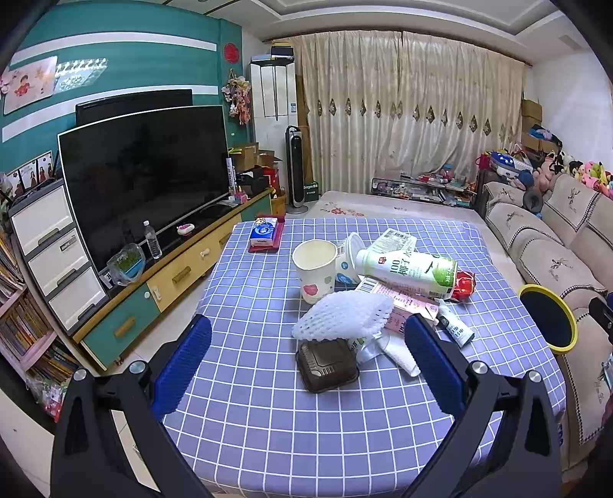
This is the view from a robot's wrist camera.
Input: Could you estimate how far pixel (x=286, y=84) is from the camera in m?
Output: Depth: 2.09 m.
Input: How far off is pixel (x=280, y=106) from whoever took this picture in m?
Output: Around 2.20 m.
Input: hey which is further back, pixel (x=456, y=175) or pixel (x=155, y=160)
Output: I'd go with pixel (x=456, y=175).
